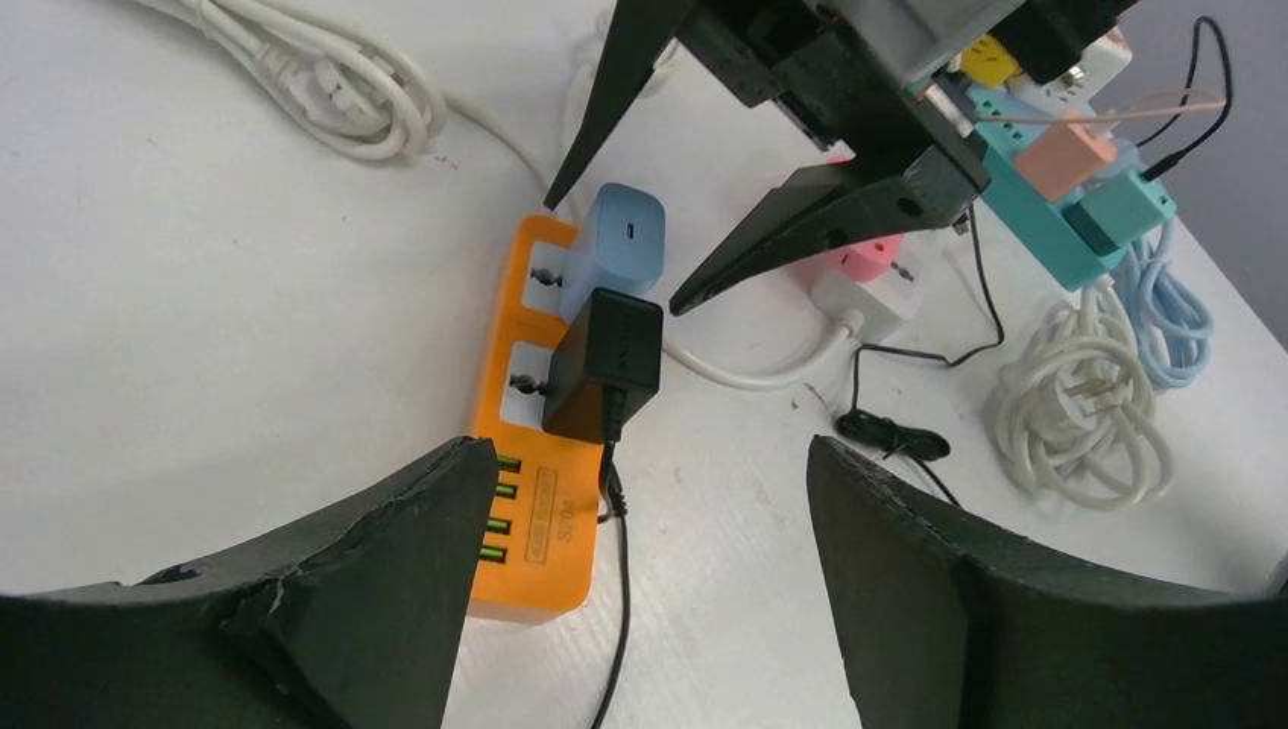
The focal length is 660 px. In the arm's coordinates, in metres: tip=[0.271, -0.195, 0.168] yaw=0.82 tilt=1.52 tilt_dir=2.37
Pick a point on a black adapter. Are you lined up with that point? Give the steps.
Black adapter: pixel (608, 365)
Where the gripper would land if it went straight down: (544, 579)
Offset right in the image ≈ 0.000 m
Offset up in the image ≈ 0.051 m
Image right, in the arm's axes = (cos(yaw), sin(yaw)) = (cos(0.82), sin(0.82)) = (0.682, 0.731)
Image up, in the arm's axes = (-sin(yaw), cos(yaw)) = (-0.731, 0.682)
Move = offset right × image right + offset up × image up = 0.000 × (0.682, 0.731) + 0.051 × (-0.731, 0.682) = (-0.037, 0.035) m
Goal = tip + move = (0.271, -0.195) + (-0.037, 0.035) = (0.234, -0.160) m
Length of the move = √((-0.037)² + 0.035²) = 0.051 m
Lined up (within 0.02 m)? 0.051 ≥ 0.02, so no
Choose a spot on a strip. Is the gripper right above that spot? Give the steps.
Strip: pixel (532, 524)
Where the gripper would land if it went straight down: (544, 579)
Offset right in the image ≈ -0.006 m
Offset up in the image ≈ 0.017 m
Image right, in the arm's axes = (cos(yaw), sin(yaw)) = (cos(0.82), sin(0.82)) = (0.682, 0.731)
Image up, in the arm's axes = (-sin(yaw), cos(yaw)) = (-0.731, 0.682)
Move = offset right × image right + offset up × image up = -0.006 × (0.682, 0.731) + 0.017 × (-0.731, 0.682) = (-0.017, 0.007) m
Goal = tip + move = (0.271, -0.195) + (-0.017, 0.007) = (0.254, -0.188) m
Length of the move = √((-0.017)² + 0.007²) = 0.018 m
Lined up (within 0.02 m)? 0.018 < 0.02, so yes
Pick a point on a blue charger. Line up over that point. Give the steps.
Blue charger: pixel (620, 243)
Where the gripper would land if it went straight down: (544, 579)
Offset right in the image ≈ 0.002 m
Offset up in the image ≈ 0.105 m
Image right, in the arm's axes = (cos(yaw), sin(yaw)) = (cos(0.82), sin(0.82)) = (0.682, 0.731)
Image up, in the arm's axes = (-sin(yaw), cos(yaw)) = (-0.731, 0.682)
Move = offset right × image right + offset up × image up = 0.002 × (0.682, 0.731) + 0.105 × (-0.731, 0.682) = (-0.075, 0.073) m
Goal = tip + move = (0.271, -0.195) + (-0.075, 0.073) = (0.196, -0.122) m
Length of the move = √((-0.075)² + 0.073²) = 0.105 m
Lined up before the move (within 0.02 m)? 0.105 ≥ 0.02, so no
